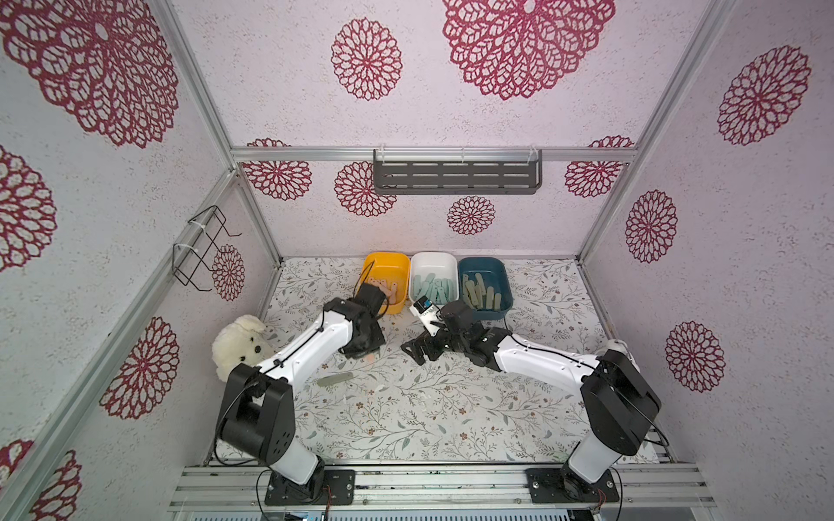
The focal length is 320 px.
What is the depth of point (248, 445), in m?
0.447
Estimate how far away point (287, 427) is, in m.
0.467
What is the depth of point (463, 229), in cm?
119.7
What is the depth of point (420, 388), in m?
0.915
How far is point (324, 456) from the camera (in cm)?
80.2
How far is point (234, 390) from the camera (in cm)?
45.0
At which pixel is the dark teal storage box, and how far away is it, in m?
(494, 271), 1.163 m
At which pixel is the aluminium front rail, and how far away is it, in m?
(255, 484), 0.709 m
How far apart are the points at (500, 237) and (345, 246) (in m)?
0.592
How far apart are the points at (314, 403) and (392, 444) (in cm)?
24.2
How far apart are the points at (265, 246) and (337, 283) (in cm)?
30.8
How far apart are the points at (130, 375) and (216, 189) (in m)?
0.518
